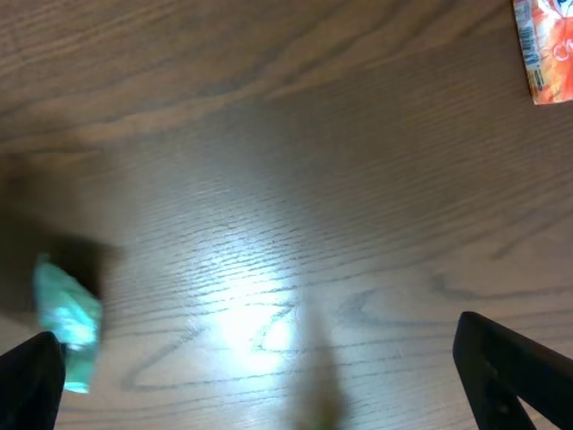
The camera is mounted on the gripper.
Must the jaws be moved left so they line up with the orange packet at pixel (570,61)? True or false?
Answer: False.
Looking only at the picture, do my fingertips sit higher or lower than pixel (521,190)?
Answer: Lower.
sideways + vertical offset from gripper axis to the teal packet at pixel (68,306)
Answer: 15.0 cm left, 13.3 cm down.
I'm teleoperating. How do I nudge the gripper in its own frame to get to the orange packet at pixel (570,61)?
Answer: 20.7 cm right, 5.7 cm up, 19.6 cm forward.
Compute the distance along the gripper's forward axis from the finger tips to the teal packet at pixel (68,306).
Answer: About 18.8 cm.
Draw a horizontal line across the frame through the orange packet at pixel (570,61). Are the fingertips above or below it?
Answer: Below.
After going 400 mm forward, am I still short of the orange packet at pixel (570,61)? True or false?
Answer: False.
